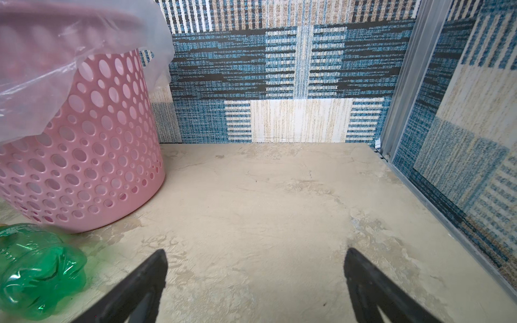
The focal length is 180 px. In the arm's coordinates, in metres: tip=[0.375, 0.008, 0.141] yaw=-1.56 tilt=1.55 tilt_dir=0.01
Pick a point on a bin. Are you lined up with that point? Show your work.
Bin: at (83, 156)
Spot straight below the gripper: below the picture
Gap right in the picture ≈ -0.215 m
Gap up in the picture ≈ 0.148 m
Picture right, in the arm's axes = (cos(yaw), sin(yaw)) = (cos(-1.56), sin(-1.56)) = (0.011, -1.000)
Picture up, in the arm's axes = (-sin(yaw), cos(yaw)) = (1.000, 0.011)
Move = gap right · picture right + gap up · picture up = -0.215 · (0.011, -1.000) + 0.148 · (1.000, 0.011) = (0.146, 0.217) m
Target = tip + move = (0.375, 0.008) + (0.146, 0.217) = (0.521, 0.225) m
Length of the move = √(0.146² + 0.217²) = 0.262 m
Lined up (within 0.02 m)? 0.262 ≥ 0.02, so no
